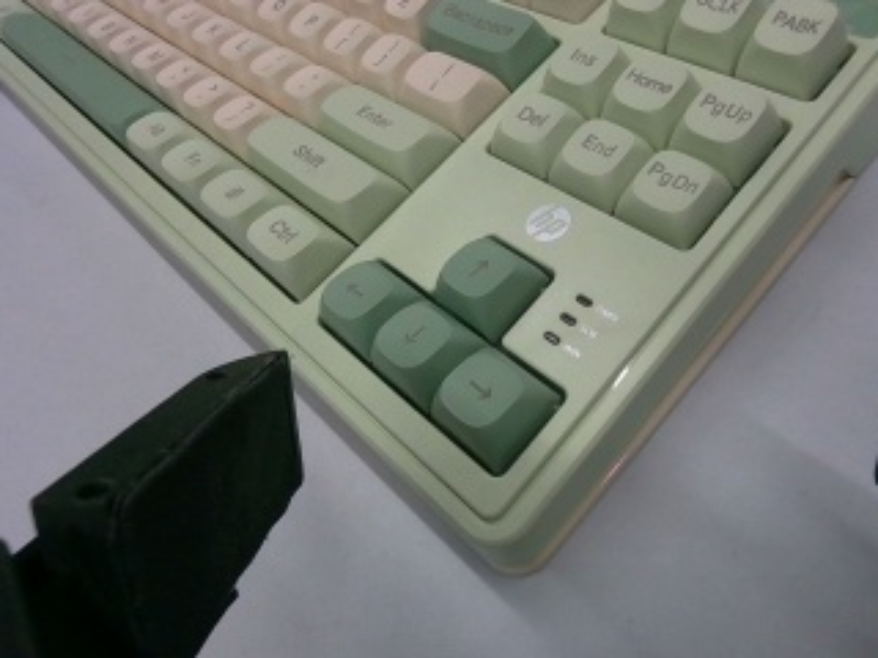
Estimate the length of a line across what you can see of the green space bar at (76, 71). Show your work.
Physical span ≈ 1.7 cm
Edges: (61, 91), (92, 53)
Span in the image = √((92 − 61)² + (91 − 53)²) = 49 px
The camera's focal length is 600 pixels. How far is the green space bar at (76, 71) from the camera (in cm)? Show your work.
Distance from the camera = focal length × physical span / span in the image = 600 × 1.7 / 49 = 20.8 cm
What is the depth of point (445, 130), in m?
0.150
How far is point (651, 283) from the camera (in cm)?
11.7
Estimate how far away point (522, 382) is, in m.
0.107
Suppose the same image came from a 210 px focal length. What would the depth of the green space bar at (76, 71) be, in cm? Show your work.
Distance from the camera = focal length × physical span / span in the image = 210 × 1.7 / 49 = 7.3 cm
